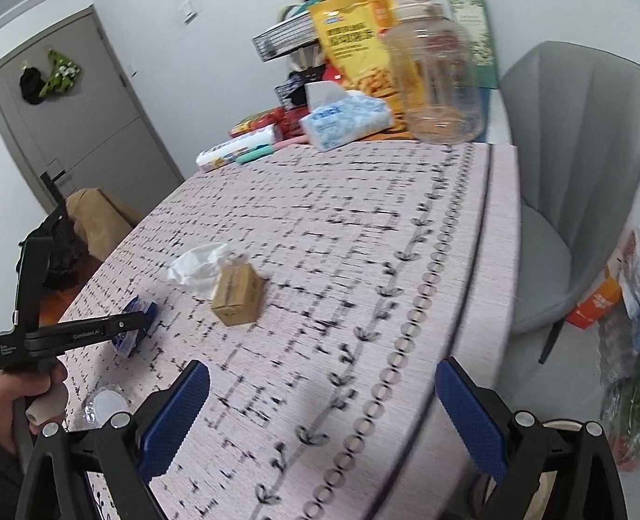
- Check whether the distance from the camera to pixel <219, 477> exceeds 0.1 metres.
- yes
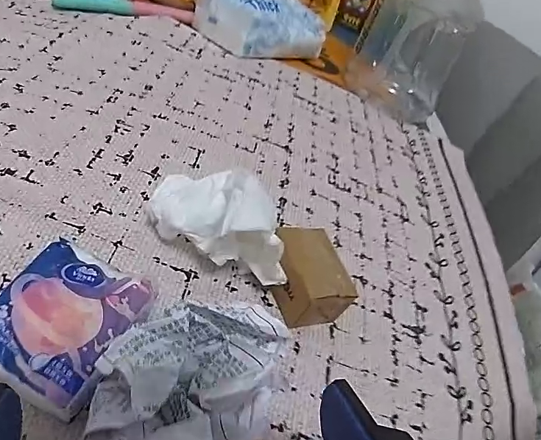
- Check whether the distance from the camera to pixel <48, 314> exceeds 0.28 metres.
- no
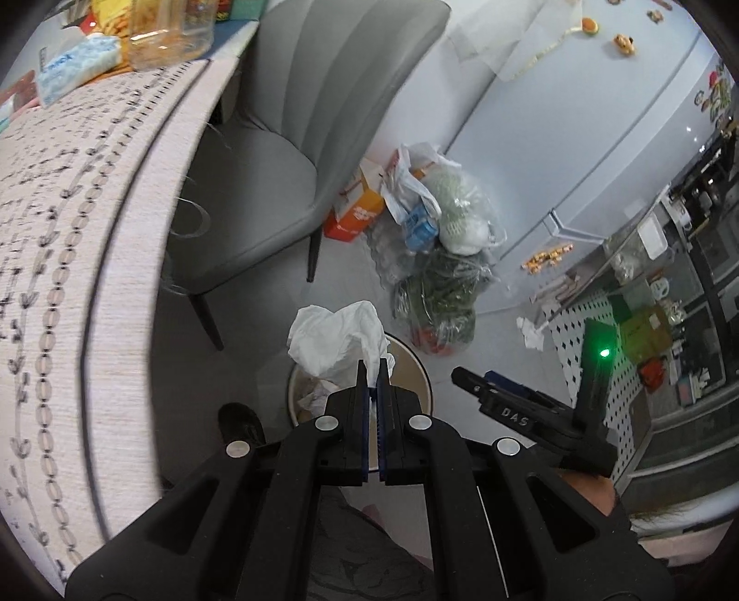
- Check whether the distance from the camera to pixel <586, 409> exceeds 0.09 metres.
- yes
